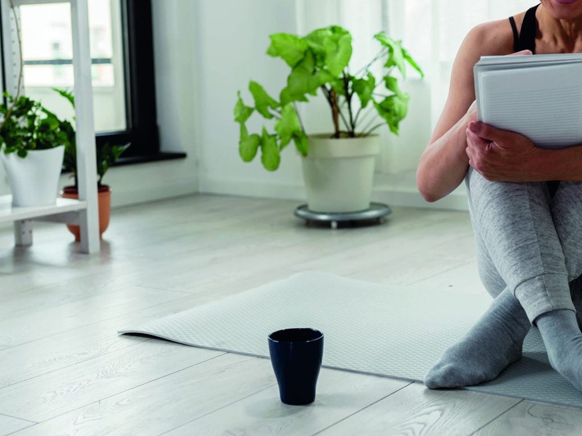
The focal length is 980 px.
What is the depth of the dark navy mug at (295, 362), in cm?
127.6
